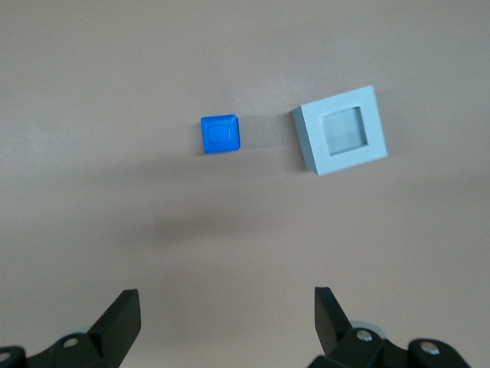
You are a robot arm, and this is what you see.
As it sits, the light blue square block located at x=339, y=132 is 7.8 cm tall.
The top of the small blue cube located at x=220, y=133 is 7.5 cm above the work surface.
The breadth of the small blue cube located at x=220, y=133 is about 4.6 cm.
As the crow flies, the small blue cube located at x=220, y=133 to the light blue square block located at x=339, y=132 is 14.9 cm.
